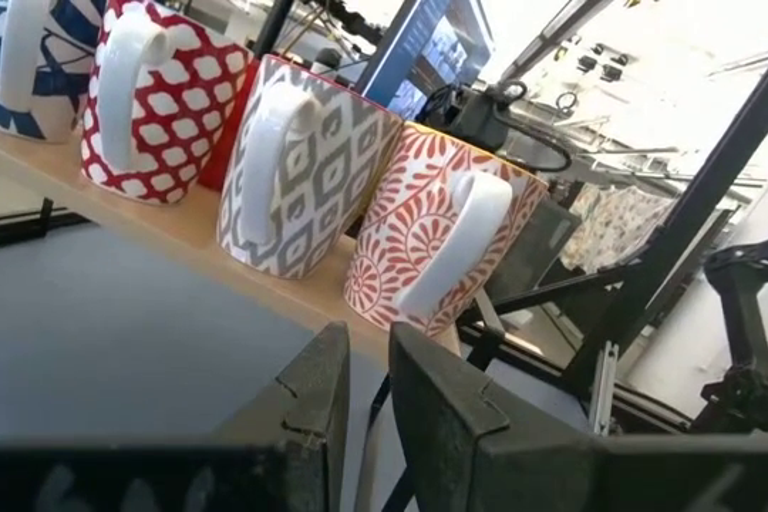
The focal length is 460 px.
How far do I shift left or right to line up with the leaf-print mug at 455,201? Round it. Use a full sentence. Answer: The off-center distance of the leaf-print mug at 455,201 from the gripper centerline is 5 centimeters right.
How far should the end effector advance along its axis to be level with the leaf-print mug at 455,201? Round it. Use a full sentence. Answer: Ignoring sideways offset, the leaf-print mug at 455,201 is ahead of the fingertips along the tool axis by 12 centimeters.
